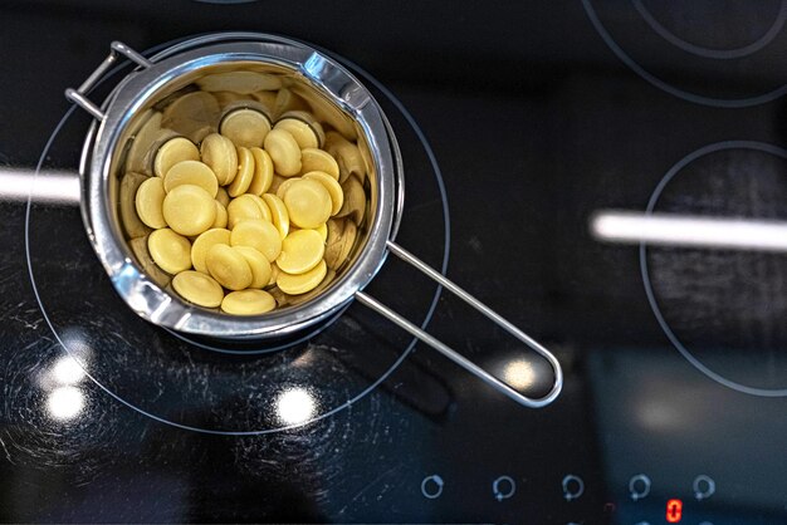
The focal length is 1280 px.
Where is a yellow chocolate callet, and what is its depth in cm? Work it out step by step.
Pixel: (191, 176)
Edges: (165, 175), (218, 181)
Size in pixels = sqrt((218 - 165)^2 + (181 - 175)^2) = 53 px
Actual size: about 2.5 cm
Distance = focal length * actual size / size in pixels = 1280 * 2.5 / 53 = 60.4 cm
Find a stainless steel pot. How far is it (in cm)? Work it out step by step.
Pixel: (379, 187)
Edges: (81, 86), (560, 379)
Size in pixels = sqrt((560 - 81)^2 + (379 - 86)^2) = 562 px
Actual size: about 25.7 cm
Distance = focal length * actual size / size in pixels = 1280 * 25.7 / 562 = 58.5 cm
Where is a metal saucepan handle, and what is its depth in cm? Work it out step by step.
Pixel: (456, 354)
Edges: (389, 249), (557, 395)
Size in pixels = sqrt((557 - 389)^2 + (395 - 249)^2) = 223 px
Actual size: about 10.3 cm
Distance = focal length * actual size / size in pixels = 1280 * 10.3 / 223 = 59.1 cm
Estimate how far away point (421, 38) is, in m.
0.669
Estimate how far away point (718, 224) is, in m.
0.677
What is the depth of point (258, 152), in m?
0.610
